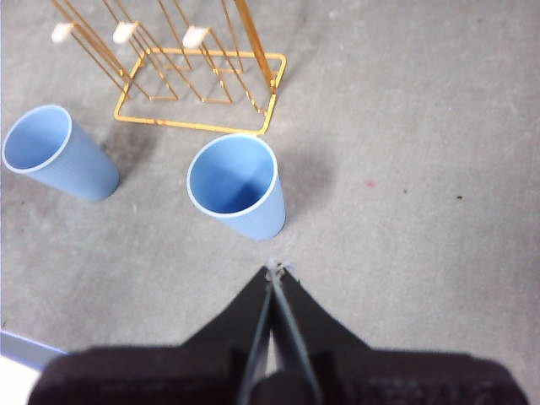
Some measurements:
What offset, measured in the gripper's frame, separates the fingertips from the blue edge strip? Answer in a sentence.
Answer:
The fingertips will meet the blue edge strip after a gripper-frame move of 29.9 centimeters left, 23.4 centimeters down and 22.8 centimeters forward.
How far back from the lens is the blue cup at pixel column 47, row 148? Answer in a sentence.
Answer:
Along the camera's viewing axis, the blue cup at pixel column 47, row 148 is 45.1 centimeters out.
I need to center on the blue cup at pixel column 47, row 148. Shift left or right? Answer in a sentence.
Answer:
To reach the blue cup at pixel column 47, row 148, the hand has to go left.
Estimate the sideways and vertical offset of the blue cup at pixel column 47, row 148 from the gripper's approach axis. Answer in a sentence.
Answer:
The alignment correction needed for the blue cup at pixel column 47, row 148 in the gripper's own frame is 26.9 centimeters left and 3.2 centimeters down.
